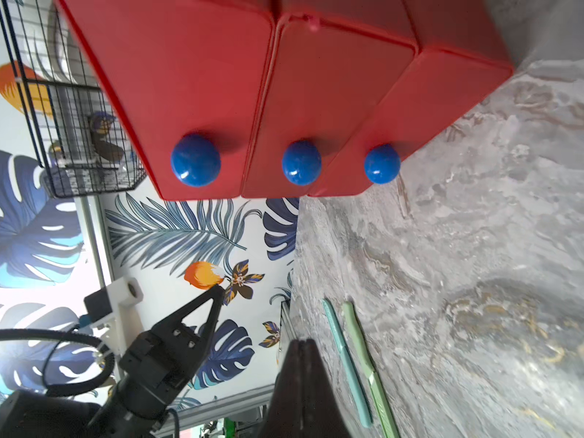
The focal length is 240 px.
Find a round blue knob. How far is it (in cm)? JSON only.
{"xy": [195, 158], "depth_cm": 15.2}
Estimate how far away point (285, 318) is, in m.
0.661
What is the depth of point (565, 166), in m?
0.131
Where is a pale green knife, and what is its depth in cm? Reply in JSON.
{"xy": [387, 422], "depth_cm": 26.9}
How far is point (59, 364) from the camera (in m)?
0.516
